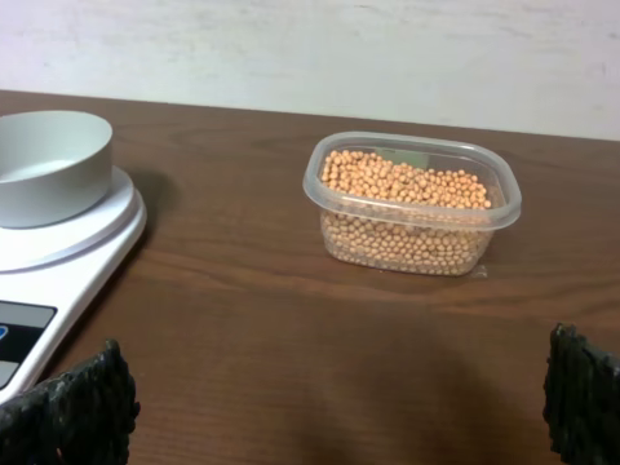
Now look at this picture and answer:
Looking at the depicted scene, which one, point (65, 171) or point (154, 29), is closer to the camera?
point (65, 171)

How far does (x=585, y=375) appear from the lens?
0.075 meters

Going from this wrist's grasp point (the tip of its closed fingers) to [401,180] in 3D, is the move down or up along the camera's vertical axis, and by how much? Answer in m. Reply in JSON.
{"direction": "up", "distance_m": 0.078}

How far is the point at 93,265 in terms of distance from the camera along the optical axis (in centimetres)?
30.4

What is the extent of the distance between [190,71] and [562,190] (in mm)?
500

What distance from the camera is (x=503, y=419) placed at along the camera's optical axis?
23.9 cm

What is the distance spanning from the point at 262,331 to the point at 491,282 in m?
0.186

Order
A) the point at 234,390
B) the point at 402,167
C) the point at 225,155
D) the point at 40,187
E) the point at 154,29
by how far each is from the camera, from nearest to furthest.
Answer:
the point at 234,390
the point at 40,187
the point at 402,167
the point at 225,155
the point at 154,29

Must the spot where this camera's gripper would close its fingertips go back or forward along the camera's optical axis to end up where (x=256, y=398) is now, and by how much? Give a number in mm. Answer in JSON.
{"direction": "forward", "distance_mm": 154}

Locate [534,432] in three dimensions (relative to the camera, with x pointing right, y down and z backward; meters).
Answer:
(0.128, 0.114, -0.233)

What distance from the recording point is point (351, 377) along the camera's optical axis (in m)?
0.261

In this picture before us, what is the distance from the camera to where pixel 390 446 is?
227 millimetres

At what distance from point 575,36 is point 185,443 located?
23.55 inches

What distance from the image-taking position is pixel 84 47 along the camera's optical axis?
23.10 inches

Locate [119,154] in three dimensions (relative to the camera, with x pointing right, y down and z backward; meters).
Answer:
(-0.216, -0.089, -0.486)

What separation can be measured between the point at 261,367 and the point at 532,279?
0.229m

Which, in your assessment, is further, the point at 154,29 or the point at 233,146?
the point at 154,29

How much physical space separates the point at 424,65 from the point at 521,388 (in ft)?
1.413

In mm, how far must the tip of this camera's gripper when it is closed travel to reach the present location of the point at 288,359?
183

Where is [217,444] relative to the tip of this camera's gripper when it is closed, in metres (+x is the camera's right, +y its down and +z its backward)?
(-0.054, 0.080, -0.133)

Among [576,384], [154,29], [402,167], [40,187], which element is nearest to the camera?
[576,384]

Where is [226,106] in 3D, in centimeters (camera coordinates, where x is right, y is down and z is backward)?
(-12.0, -18.2, -61.0)

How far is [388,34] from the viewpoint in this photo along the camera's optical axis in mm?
528

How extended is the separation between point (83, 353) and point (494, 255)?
32.2 centimetres

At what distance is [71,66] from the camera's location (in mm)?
605

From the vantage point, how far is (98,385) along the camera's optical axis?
3.45 inches
